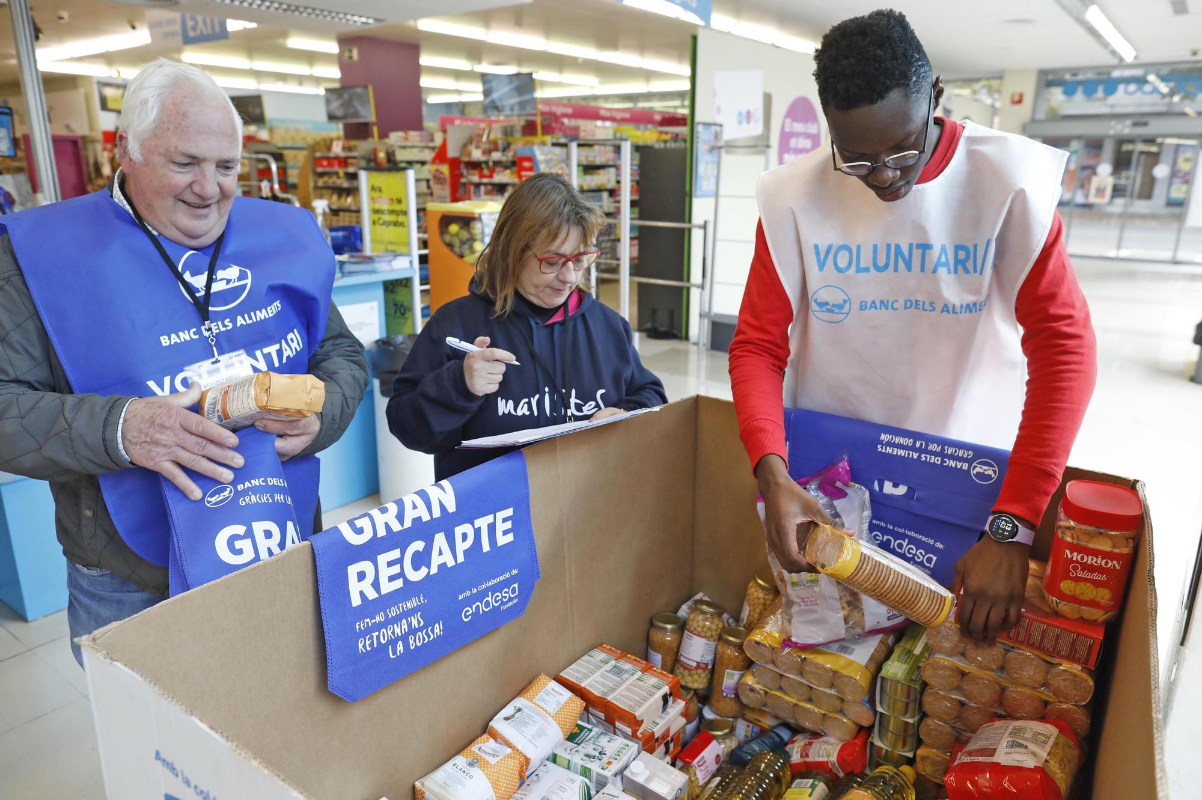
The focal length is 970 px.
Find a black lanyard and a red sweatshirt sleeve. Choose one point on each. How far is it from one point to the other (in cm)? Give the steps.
Black lanyard: pixel (183, 281), depth ≈ 131.4 cm
Red sweatshirt sleeve: pixel (1049, 378), depth ≈ 121.7 cm
Difference in the image plane ≈ 114.0 cm
Depth difference = 131.4 - 121.7 = 9.7 cm
Distance = √(difference in the image plane² + depth difference²) = √(114.0² + 9.7²) = 114.4 cm
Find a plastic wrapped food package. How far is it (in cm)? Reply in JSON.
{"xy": [820, 591], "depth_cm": 138.2}
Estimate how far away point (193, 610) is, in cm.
99.6
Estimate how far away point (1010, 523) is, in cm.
119.2
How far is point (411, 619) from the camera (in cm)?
121.9
